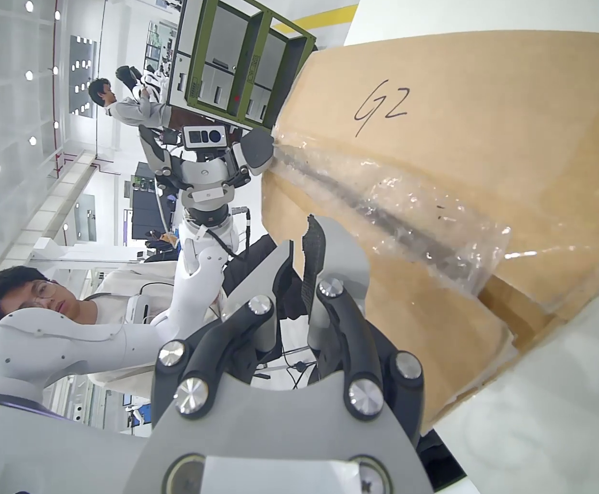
Q1. Given the point at (x=200, y=282) and the point at (x=246, y=36), return the one closer to the camera. Tell me briefly.
A1. The point at (x=200, y=282), by the look of it.

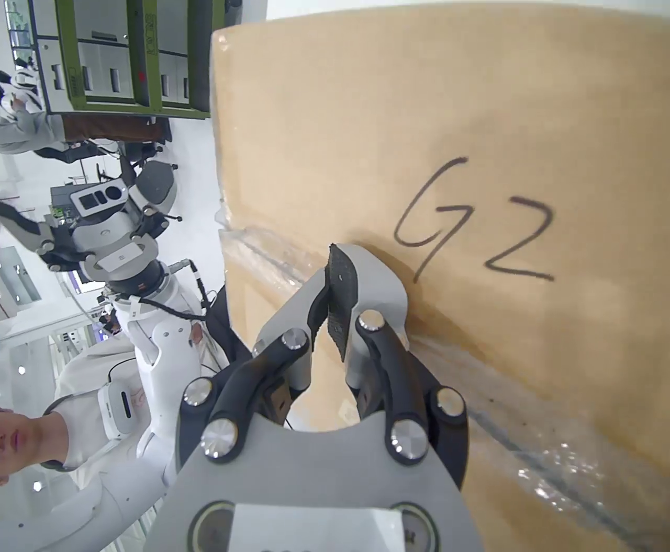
Q2. Given the point at (x=148, y=96) and the point at (x=119, y=415), return the one closer to the camera. Tell me briefly.
A2. The point at (x=119, y=415), by the look of it.

